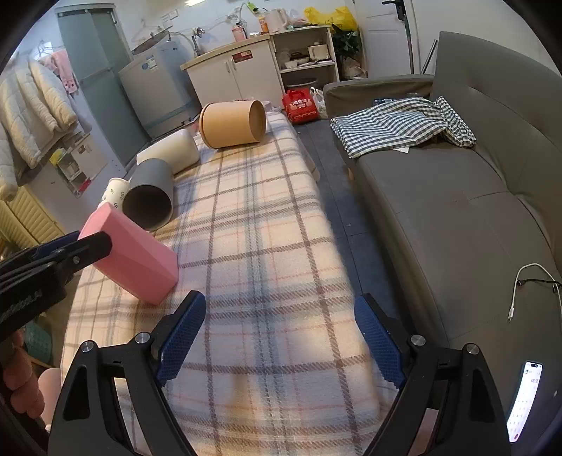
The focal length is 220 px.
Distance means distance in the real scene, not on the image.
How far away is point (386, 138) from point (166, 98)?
5.536 feet

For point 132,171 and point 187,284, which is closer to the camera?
point 187,284

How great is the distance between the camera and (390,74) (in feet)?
3.639

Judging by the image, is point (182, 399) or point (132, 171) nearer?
point (182, 399)

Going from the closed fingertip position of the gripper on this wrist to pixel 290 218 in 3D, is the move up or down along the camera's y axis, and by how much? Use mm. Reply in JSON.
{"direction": "up", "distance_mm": 53}

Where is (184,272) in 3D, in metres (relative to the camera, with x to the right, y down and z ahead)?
(-0.097, 0.037, 0.201)

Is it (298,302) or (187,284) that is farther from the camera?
(187,284)

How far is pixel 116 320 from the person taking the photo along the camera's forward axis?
0.178 metres

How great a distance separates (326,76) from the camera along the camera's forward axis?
1.531 meters

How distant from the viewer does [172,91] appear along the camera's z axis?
4.258 ft

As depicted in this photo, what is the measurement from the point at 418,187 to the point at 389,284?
314mm

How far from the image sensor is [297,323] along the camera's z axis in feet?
0.475

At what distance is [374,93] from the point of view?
72.5cm

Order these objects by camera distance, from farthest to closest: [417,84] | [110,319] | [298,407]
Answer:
[417,84] → [110,319] → [298,407]

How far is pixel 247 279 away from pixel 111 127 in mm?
1831

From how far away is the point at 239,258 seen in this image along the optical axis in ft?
0.639

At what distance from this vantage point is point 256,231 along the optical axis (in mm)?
211

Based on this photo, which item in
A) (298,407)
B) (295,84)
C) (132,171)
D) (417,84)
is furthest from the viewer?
(295,84)

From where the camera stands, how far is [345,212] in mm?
856

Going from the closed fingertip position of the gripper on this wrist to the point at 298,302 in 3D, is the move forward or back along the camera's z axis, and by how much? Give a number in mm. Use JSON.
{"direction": "forward", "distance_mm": 25}

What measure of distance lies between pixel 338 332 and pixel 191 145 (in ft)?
1.117

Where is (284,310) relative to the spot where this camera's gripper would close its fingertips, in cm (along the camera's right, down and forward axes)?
(0.1, 1.9, 2.4)

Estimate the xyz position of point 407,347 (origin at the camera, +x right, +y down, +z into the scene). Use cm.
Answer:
(4.8, 4.3, 6.5)

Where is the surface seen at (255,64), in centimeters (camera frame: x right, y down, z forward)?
(-20.4, -133.4, 129.5)

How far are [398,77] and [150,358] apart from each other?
1133mm

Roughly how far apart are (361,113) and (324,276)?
0.787 metres

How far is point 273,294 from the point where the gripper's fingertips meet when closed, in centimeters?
3.7
